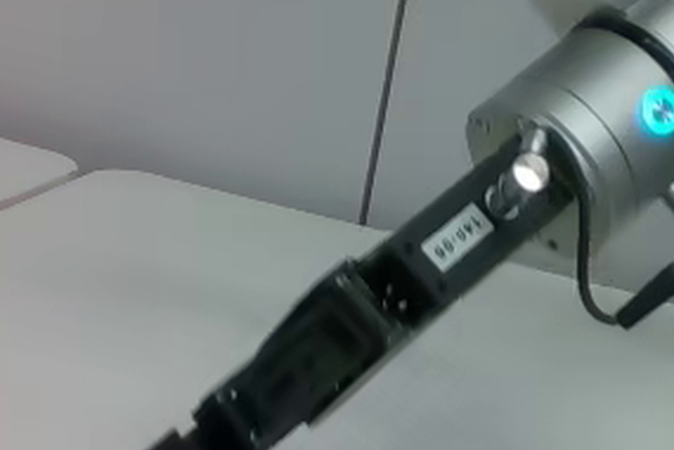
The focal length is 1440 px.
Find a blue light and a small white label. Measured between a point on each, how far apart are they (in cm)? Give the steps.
Blue light: at (663, 103), depth ≈ 45.1 cm
Small white label: at (469, 228), depth ≈ 42.5 cm
Difference in the image plane ≈ 7.3 cm
Depth difference = 45.1 - 42.5 = 2.6 cm
Distance = √(difference in the image plane² + depth difference²) = √(7.3² + 2.6²) = 7.7 cm
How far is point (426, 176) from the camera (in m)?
0.889
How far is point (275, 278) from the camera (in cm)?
75.6
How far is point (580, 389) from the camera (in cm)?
68.7
